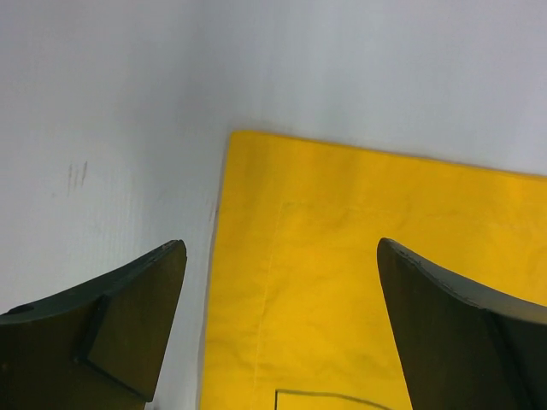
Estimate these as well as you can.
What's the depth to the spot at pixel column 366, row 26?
9.0 inches

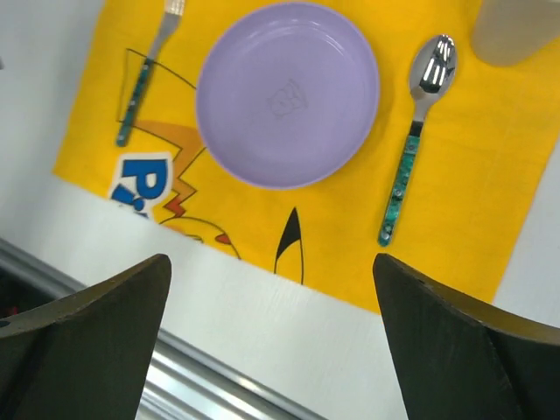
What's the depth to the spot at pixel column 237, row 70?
15.5 inches

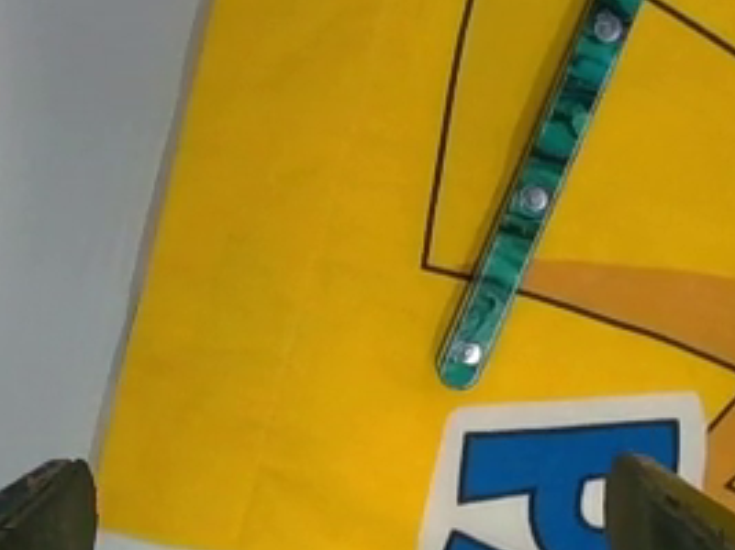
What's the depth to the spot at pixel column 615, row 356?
12.1 inches

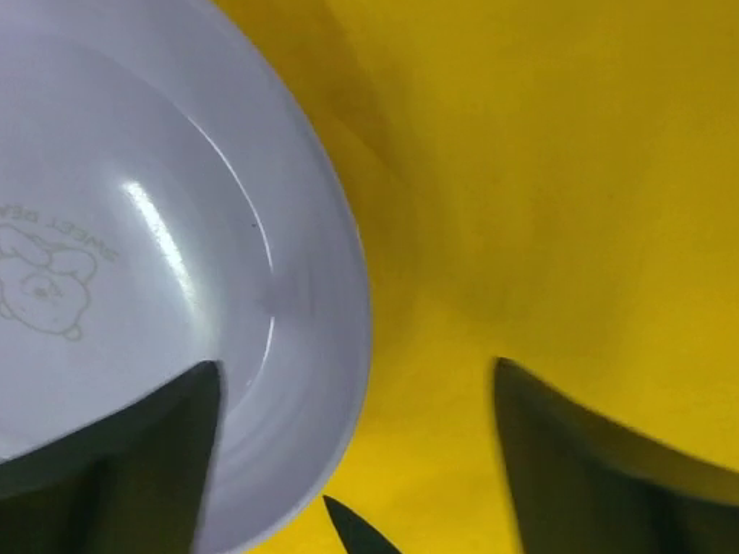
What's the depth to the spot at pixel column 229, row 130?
5.5 inches

